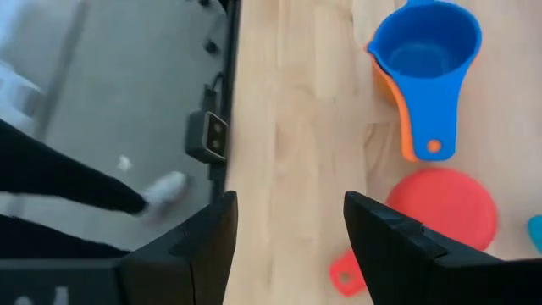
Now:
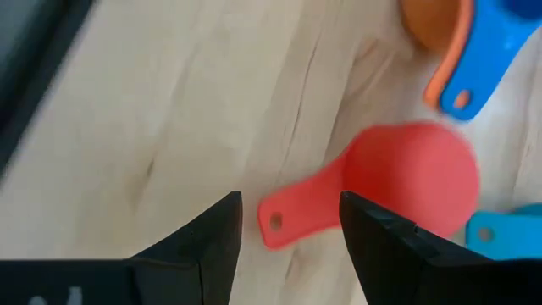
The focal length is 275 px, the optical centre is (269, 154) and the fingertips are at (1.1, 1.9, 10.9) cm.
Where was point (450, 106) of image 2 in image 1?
[426, 154]
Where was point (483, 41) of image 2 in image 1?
[420, 106]
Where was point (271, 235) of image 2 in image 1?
[343, 287]
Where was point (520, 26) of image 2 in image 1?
[445, 81]
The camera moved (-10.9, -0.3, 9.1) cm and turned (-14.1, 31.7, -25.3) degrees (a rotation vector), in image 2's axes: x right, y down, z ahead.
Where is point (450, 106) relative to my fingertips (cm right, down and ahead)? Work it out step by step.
Match in image 1: (426, 154)
Lens distortion: small
With the camera's turn undone = (426, 154) rotated by (14.1, -31.7, 25.3) degrees = (265, 118)
Shift in x = 265 - 450 = -185 px
Pixels from centre = 265 - 269 = -4 px
Depth = (focal length * move right - pixels from centre * move ahead) / shift = (275 * (-10.9) - (-4) * 9.1) / (-185) = (-2997.5 - (-36.4)) / (-185) = -2961.1 / (-185) = 16.0 cm
Right of the camera: about 10.7 cm
Down from the camera: about -2.8 cm
From the fingertips = (right, down, depth) - fingertips = (10.7, -2.8, 16.0) - (1.1, 1.9, 10.9) = (9.6, -4.7, 5.1) cm
Between the fingers? no
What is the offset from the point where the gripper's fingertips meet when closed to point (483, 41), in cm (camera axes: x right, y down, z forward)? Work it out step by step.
Match in image 1: (420, 106)
Lens distortion: small
With the camera's turn undone = (420, 106) rotated by (14.1, -31.7, 25.3) degrees = (281, 78)
Shift in x = 281 - 483 = -202 px
Pixels from centre = 281 - 269 = 12 px
Depth = (focal length * move right - pixels from centre * move ahead) / shift = (275 * (-10.9) - 12 * 9.1) / (-202) = (-2997.5 - 109.2) / (-202) = -3106.7 / (-202) = 15.4 cm
Right of the camera = (x - centre x) * depth / focal length = (483 - 269) * 15.4 / 275 = 12.0 cm
Down from the camera = (y - centre y) * depth / focal length = (41 - 154) * 15.4 / 275 = -6.3 cm
From the fingertips = (right, down, depth) - fingertips = (12.0, -6.3, 15.4) - (1.1, 1.9, 10.9) = (10.9, -8.2, 4.5) cm
Between the fingers? no
